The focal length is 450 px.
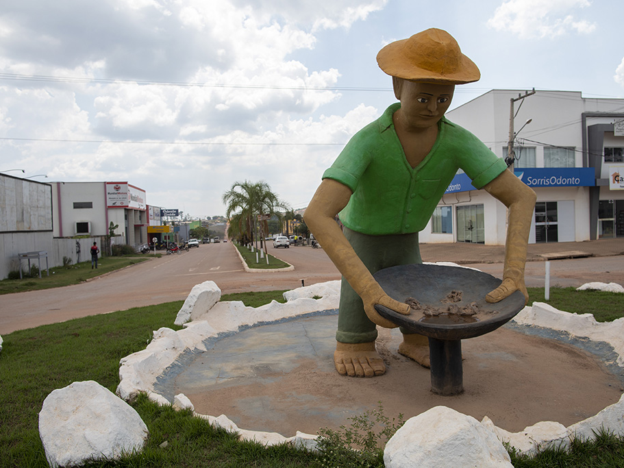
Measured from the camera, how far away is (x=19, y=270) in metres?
16.7

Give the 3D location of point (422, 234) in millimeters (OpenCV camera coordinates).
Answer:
(6353, 1, 25950)

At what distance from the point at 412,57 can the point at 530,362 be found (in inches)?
105

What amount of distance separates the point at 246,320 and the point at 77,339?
1829 mm

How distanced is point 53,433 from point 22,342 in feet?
10.8

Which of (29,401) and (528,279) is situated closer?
(29,401)

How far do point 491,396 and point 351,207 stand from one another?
5.90 feet

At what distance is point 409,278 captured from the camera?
355 centimetres

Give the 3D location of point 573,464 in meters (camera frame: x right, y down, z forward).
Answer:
(1.23, 1.08, 2.10)

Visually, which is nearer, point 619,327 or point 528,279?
point 619,327

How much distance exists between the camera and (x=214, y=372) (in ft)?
12.4

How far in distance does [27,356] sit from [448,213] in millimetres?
21616

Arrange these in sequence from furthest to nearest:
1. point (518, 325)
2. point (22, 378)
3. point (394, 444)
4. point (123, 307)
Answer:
point (123, 307) → point (518, 325) → point (22, 378) → point (394, 444)

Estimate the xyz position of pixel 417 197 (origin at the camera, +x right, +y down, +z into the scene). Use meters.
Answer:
(0.83, -0.28, 3.53)

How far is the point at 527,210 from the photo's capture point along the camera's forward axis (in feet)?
10.7

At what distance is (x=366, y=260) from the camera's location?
387cm

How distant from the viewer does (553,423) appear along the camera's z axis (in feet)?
7.63

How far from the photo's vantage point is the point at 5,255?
16071 mm

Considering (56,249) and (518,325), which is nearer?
(518,325)

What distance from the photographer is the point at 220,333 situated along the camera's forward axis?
16.4 feet

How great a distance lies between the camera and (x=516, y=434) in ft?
7.42

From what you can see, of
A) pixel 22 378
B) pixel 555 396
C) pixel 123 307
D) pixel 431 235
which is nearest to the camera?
pixel 555 396

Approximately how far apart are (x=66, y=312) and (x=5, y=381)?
566 centimetres
